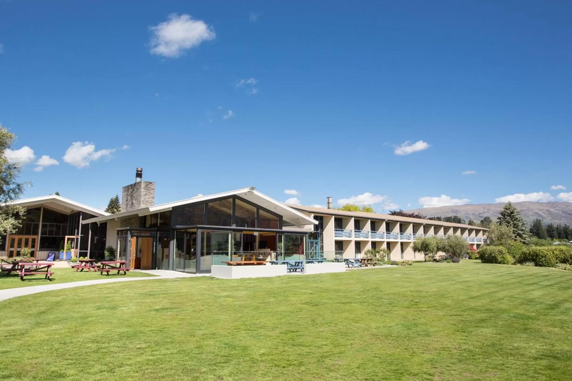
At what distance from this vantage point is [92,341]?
6.87m

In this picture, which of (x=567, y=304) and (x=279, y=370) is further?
(x=567, y=304)

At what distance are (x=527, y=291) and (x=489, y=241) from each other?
48427 millimetres

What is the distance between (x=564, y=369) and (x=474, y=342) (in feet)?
4.89

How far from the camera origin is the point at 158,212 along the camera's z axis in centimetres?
2503

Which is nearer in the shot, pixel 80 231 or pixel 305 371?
pixel 305 371

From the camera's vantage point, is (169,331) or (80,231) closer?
(169,331)

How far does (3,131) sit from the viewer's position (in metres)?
19.2

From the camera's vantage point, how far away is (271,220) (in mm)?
27246

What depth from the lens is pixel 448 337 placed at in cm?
758

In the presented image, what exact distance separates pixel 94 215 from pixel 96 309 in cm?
2518

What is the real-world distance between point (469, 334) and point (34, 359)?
7683 millimetres

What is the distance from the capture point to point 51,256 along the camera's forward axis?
3001 centimetres

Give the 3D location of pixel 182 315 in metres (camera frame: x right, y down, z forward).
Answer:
(-2.49, 3.00, 9.32)

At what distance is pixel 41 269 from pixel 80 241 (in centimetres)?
1481

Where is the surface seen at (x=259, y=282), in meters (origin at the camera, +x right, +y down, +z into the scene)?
(-1.17, 4.05, 17.16)

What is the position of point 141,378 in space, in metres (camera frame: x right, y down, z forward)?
(-1.96, 2.55, 5.24)

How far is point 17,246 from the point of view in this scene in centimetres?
3110

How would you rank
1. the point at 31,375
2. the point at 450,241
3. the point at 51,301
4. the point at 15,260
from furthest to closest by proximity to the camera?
the point at 450,241, the point at 15,260, the point at 51,301, the point at 31,375

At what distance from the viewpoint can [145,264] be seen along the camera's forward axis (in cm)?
2583

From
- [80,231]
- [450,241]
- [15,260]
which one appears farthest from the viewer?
[450,241]

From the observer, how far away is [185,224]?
2295 centimetres

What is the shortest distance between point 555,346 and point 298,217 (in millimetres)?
21645
